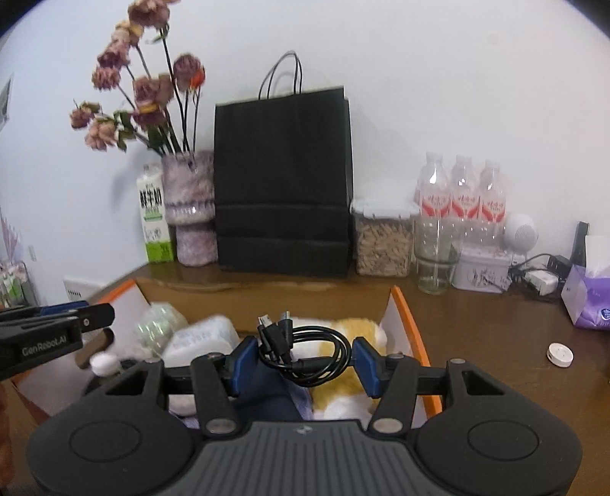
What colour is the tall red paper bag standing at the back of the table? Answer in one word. Black
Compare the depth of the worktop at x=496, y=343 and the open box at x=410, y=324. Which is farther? I'd go with the worktop.
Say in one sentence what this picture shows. A gripper with blue fingertips holds a coiled black cable in front of an open box of items on a brown table.
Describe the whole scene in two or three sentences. A dark gripper is in the foreground, with a bundled cable at its fingertips and an open box of mixed items behind it. Further back on the brown table are a vase of flowers, a carton, a paper bag, a clear jar and some plastic bottles. A plain pale wall fills the background.
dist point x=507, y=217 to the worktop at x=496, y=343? It's about 309 mm.
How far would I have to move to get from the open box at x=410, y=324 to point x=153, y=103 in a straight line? Roughly 516 mm in a straight line.
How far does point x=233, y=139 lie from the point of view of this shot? Maybe 470 mm.
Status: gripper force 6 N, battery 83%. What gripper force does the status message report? 6 N
